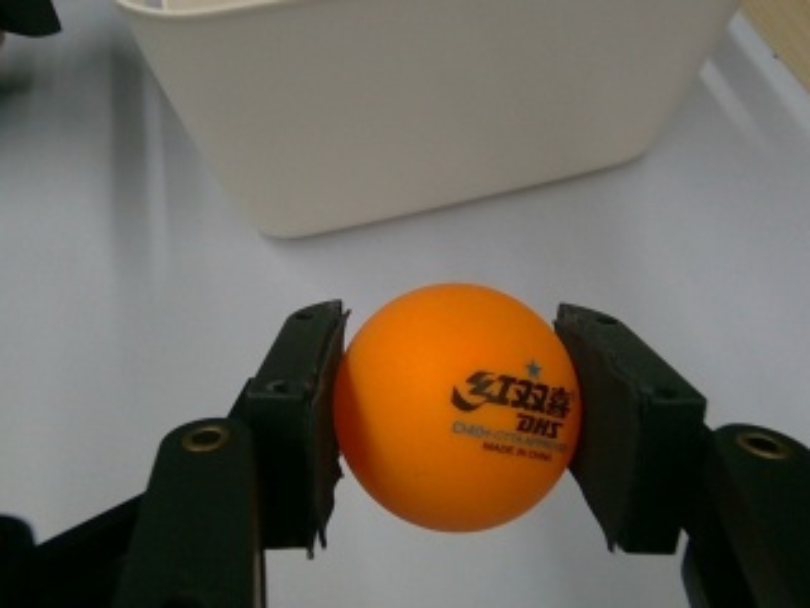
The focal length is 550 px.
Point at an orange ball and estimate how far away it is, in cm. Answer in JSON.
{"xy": [456, 406], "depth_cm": 6.3}
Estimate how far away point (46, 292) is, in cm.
29.7
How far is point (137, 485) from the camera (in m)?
0.251
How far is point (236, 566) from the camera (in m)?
0.045
